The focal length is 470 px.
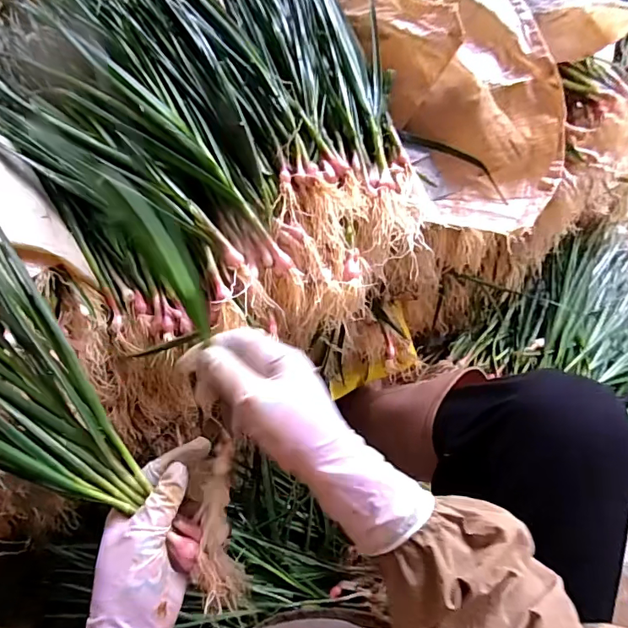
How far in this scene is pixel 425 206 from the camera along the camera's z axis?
1.811ft

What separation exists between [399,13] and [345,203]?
28.1 cm

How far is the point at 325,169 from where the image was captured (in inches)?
20.32

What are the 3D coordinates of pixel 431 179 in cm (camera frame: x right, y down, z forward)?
(13.6, -16.1, 59.8)

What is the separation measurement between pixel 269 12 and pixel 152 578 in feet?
2.072

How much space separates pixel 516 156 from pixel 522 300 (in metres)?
0.420

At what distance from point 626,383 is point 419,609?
83.8 cm

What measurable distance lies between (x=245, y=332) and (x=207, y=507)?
13.5 centimetres

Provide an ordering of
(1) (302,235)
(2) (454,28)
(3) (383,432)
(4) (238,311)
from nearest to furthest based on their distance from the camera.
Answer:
(4) (238,311)
(1) (302,235)
(2) (454,28)
(3) (383,432)

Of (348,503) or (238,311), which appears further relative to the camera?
(238,311)

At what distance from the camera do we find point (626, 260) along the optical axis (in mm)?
1080

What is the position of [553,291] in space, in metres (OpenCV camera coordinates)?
(0.422, -0.037, 0.913)

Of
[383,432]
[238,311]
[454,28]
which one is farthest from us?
[383,432]

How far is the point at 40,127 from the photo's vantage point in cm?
49.3

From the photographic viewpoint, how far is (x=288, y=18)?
602 millimetres

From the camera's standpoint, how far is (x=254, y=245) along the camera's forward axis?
496 millimetres

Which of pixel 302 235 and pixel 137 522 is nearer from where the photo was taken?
pixel 137 522

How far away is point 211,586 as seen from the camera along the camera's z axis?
341 mm

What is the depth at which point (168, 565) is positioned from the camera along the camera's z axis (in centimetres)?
33.1

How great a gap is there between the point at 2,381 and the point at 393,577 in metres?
0.324

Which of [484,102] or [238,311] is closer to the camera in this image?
[238,311]

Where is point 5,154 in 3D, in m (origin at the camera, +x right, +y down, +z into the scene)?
(-0.332, -0.171, 0.473)

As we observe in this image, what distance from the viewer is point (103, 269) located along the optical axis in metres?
0.483
